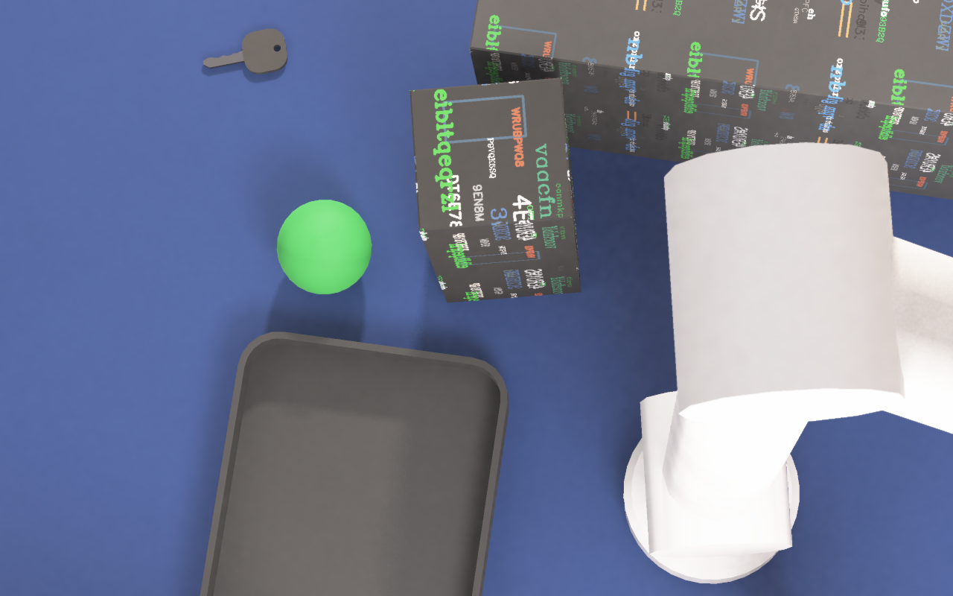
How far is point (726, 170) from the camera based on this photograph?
2.589 ft

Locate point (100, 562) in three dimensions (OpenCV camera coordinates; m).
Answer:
(-0.199, 0.139, 1.400)

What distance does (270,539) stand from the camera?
1393mm

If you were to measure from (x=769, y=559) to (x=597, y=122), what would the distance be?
0.242 metres

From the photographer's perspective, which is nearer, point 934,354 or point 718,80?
point 934,354

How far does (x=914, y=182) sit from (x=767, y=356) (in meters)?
0.632

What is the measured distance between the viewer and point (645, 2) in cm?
126.0

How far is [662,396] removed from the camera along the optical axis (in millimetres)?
1265

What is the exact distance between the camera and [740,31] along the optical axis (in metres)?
1.254

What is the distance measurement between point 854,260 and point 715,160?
0.167 ft

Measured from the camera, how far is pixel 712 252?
788 millimetres

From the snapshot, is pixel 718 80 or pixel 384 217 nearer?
pixel 718 80

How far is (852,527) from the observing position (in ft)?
4.526

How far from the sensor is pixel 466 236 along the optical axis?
4.108 ft

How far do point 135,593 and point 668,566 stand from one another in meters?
0.282

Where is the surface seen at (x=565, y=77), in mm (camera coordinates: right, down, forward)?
(43, -107, 1287)

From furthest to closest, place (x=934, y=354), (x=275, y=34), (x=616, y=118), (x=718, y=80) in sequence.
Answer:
(x=275, y=34), (x=616, y=118), (x=718, y=80), (x=934, y=354)
